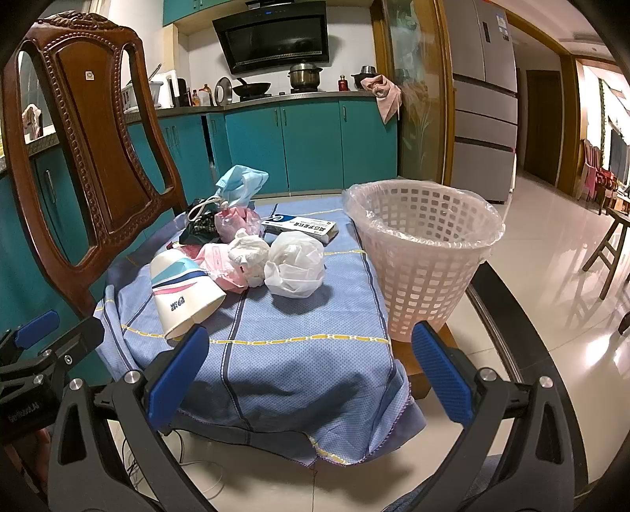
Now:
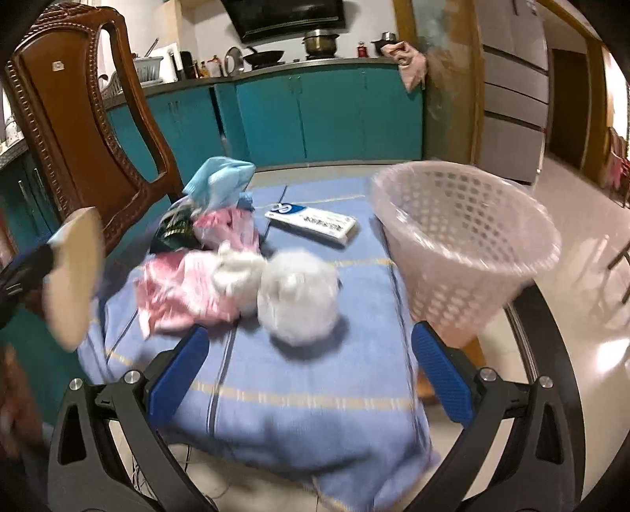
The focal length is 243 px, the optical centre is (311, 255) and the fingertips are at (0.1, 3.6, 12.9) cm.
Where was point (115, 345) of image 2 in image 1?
[130, 322]
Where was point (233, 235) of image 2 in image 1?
[246, 226]
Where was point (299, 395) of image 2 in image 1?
[298, 337]
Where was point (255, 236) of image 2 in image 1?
[260, 232]
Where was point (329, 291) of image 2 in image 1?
[320, 257]
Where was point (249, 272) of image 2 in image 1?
[259, 250]
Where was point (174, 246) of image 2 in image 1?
[195, 236]
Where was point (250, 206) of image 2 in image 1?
[255, 212]
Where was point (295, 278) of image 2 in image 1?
[295, 247]
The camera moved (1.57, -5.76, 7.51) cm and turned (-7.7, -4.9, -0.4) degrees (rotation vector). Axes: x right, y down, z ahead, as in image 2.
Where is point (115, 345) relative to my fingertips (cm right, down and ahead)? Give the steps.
Match in image 1: (130, 322)
Lens distortion: too large to triangulate
Estimated depth ≈ 21.0 cm
Right of the camera ≈ -24.2 cm
Down from the camera ≈ 11.0 cm
Offset = (right, down, depth) - fingertips = (-24.2, 11.0, 21.0) - (0.1, 3.6, 12.9) = (-24.3, 7.4, 8.1) cm
Between the fingers? no
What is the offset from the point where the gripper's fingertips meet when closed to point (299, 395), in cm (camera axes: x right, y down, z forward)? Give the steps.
Match in image 1: (298, 337)
Lens distortion: too large to triangulate
Estimated depth ≈ 16.2 cm
Right of the camera ≈ -1.0 cm
Down from the camera ≈ 10.6 cm
Offset = (right, down, depth) - fingertips = (-1.0, 10.6, 16.2) - (0.1, 3.6, 12.9) = (-1.1, 7.0, 3.3) cm
Between the fingers? no
